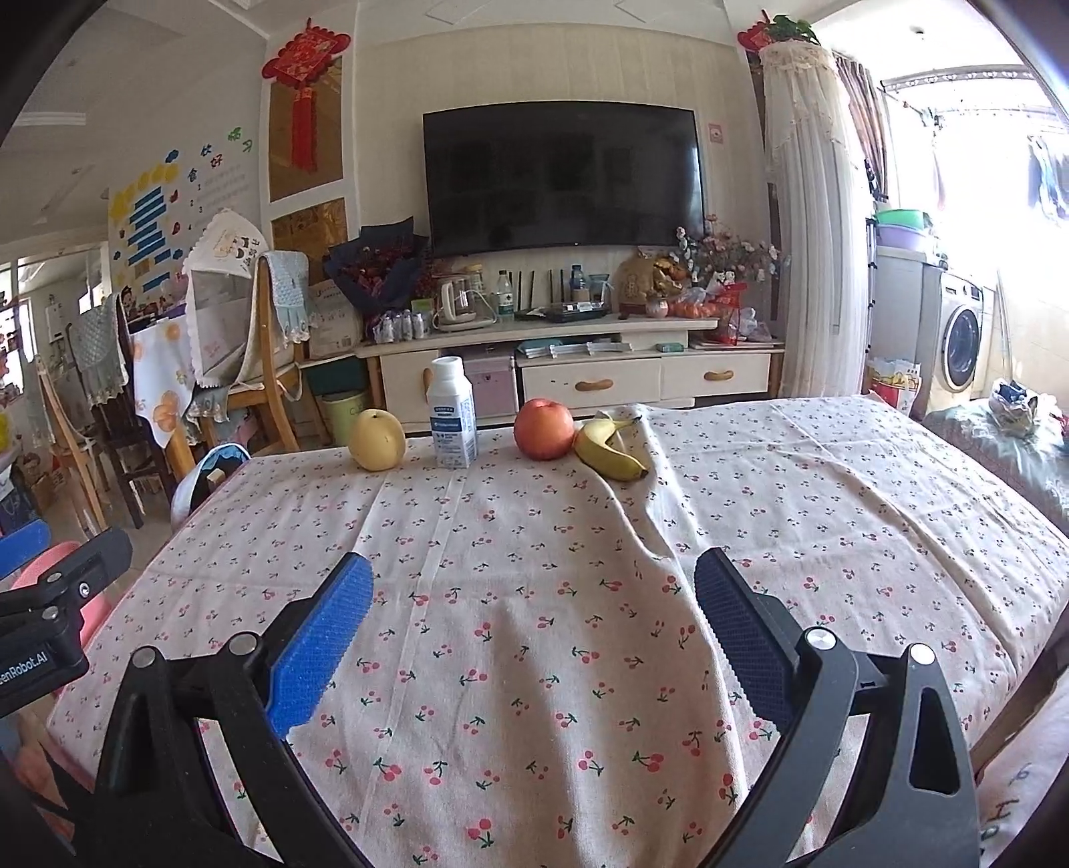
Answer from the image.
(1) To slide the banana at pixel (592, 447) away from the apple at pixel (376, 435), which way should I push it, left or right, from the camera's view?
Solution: right
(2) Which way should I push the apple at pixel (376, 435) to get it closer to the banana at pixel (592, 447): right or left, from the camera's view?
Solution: right
